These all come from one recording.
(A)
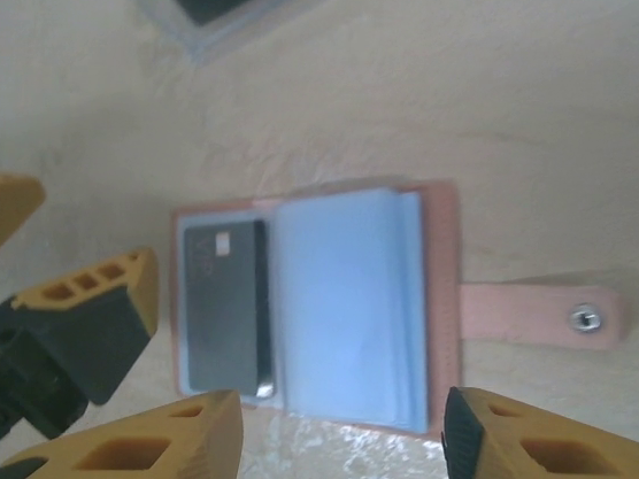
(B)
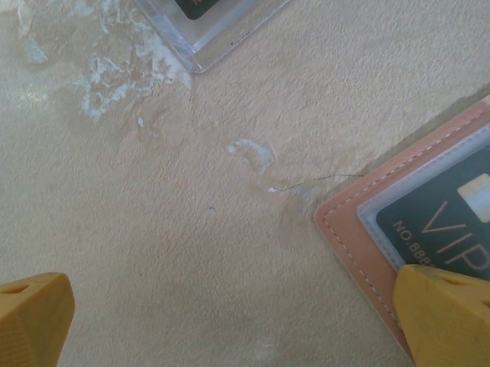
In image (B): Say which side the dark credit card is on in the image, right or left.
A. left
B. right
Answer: B. right
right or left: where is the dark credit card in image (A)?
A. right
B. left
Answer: B. left
